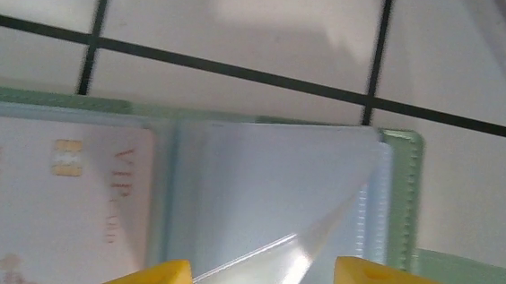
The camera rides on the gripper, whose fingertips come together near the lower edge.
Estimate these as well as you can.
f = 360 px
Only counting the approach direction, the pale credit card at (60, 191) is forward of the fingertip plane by 2.7cm.
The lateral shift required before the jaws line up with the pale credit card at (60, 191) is 6.5cm left.
